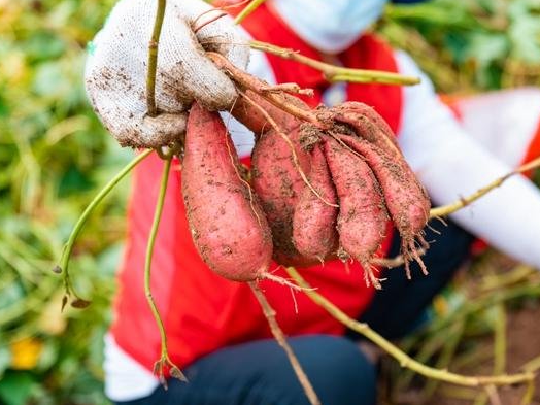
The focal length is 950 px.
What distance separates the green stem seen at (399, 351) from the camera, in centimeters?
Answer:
95.1 cm
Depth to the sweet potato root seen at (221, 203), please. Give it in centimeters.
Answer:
84.1 cm
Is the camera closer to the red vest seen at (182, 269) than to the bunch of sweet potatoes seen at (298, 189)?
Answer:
no
